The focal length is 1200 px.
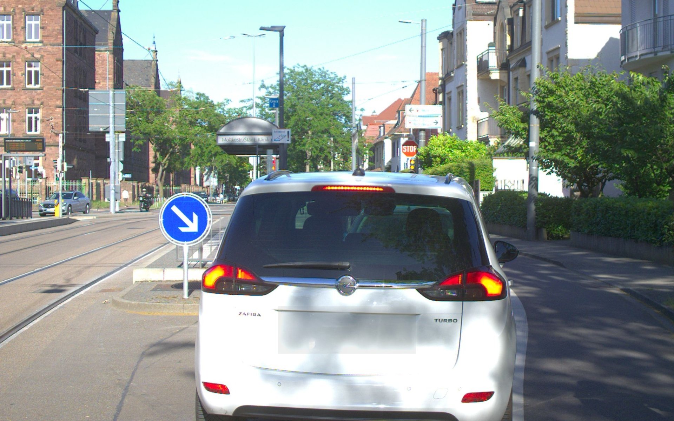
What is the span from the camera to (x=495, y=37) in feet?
219

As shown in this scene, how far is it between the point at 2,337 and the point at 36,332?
51 cm

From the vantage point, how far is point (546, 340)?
12.7 meters

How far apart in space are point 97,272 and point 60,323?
8311 millimetres

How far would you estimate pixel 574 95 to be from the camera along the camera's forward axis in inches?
1202

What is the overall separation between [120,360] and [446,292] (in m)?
5.20

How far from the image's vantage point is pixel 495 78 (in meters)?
66.9

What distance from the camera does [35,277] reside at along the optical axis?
20.4 metres

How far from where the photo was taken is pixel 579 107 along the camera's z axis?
30.0 metres

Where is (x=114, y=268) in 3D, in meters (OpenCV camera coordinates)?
(-4.19, 1.18, 22.89)

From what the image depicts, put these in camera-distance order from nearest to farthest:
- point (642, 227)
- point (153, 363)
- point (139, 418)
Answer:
point (139, 418) < point (153, 363) < point (642, 227)

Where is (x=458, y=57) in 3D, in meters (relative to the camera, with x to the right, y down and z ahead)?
(7.71, -9.18, 74.62)

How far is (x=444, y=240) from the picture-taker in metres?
6.41

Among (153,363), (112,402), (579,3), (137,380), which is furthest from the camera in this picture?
(579,3)

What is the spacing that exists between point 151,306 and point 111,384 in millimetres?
5188

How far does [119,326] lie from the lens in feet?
43.4

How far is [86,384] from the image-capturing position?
9.41 meters

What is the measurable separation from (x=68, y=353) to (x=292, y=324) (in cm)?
552

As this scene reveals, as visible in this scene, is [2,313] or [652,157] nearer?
[2,313]

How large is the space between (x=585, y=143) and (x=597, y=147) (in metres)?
0.38

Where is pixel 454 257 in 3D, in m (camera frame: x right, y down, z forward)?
(0.62, 0.27, 6.28)

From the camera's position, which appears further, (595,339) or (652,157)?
(652,157)

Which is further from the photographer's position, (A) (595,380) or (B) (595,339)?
(B) (595,339)
